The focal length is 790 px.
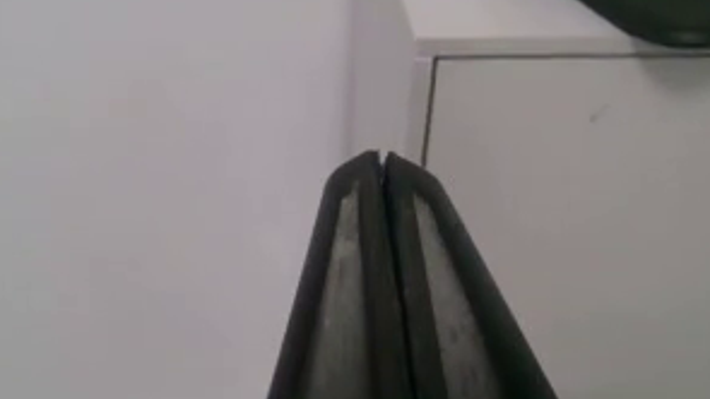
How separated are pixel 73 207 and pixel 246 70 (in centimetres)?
19.2

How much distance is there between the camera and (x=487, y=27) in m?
0.32

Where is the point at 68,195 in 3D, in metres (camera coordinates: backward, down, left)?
(-0.628, -0.003, 0.235)

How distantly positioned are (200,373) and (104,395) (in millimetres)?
104

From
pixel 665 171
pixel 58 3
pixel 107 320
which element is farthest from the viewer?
pixel 107 320

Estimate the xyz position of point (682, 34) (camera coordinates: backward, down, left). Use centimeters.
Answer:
(-30.8, -6.3, -12.5)

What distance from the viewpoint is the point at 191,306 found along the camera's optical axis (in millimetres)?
718

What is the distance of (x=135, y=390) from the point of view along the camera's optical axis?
782 millimetres

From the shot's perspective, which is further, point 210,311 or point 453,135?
point 210,311

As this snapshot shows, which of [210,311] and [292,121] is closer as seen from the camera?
[292,121]

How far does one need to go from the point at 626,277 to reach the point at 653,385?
3.96 inches

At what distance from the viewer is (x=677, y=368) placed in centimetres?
46.0

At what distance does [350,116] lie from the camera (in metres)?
0.61

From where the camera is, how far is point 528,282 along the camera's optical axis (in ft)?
1.31

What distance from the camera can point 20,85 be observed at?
56.5 centimetres

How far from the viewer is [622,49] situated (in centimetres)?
32.2

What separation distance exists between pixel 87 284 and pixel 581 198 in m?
0.48

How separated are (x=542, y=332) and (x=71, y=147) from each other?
384 millimetres

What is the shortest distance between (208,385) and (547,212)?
515mm

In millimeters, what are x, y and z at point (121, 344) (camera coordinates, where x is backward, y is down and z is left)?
(-741, 140, 226)

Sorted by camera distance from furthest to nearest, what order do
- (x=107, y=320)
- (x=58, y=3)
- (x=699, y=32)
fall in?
(x=107, y=320), (x=58, y=3), (x=699, y=32)

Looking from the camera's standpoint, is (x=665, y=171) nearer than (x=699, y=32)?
No

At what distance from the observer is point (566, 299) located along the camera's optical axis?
410 mm
